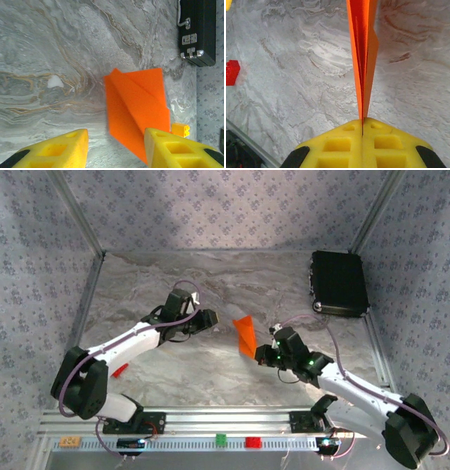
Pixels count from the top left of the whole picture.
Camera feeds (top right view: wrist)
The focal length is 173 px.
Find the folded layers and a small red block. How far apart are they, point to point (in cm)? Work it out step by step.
Folded layers: at (362, 22), depth ≈ 9.0 cm
Small red block: at (231, 72), depth ≈ 43.1 cm
Gap in the image plane ≈ 33.2 cm
Depth gap = 43.1 - 9.0 = 34.1 cm
Total distance = √(gap in the image plane² + depth gap²) = √(33.2² + 34.1²) = 47.6 cm
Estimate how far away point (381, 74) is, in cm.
18.5
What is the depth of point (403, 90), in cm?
16.9
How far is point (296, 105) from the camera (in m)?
0.28
